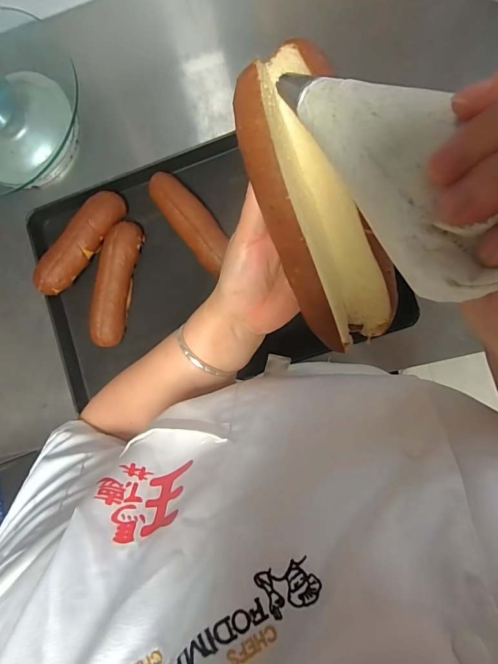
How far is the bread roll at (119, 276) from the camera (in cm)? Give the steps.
Endpoints: (127, 220), (100, 347)
True span ≈ 22.7 cm
Span in the image = sqrt((127 - 100)^2 + (347 - 220)^2) = 130 px
Focal length ≈ 380 px
Distance = focal length * true span / span in the image = 380 * 22.7 / 130 = 66.4 cm
